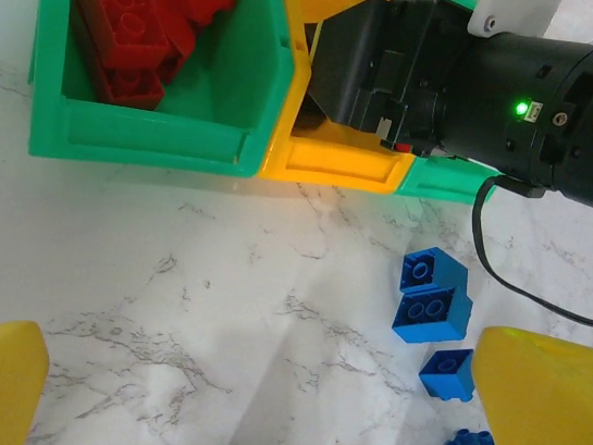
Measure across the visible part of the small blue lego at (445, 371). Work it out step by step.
True size ~ 3.6 cm
Opposite edges: (445, 351), (447, 400)
Size in pixels = sqrt((447 - 445)**2 + (400 - 351)**2) = 49 px
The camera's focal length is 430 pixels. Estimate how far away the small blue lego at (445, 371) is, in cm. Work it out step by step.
Distance = focal length * true size / size in pixels = 430 * 3.6 / 49 = 31.6 cm
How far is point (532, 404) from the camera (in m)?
0.08
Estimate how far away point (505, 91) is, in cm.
16.3
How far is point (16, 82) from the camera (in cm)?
22.6
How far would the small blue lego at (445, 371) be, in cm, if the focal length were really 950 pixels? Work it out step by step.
Distance = focal length * true size / size in pixels = 950 * 3.6 / 49 = 69.8 cm
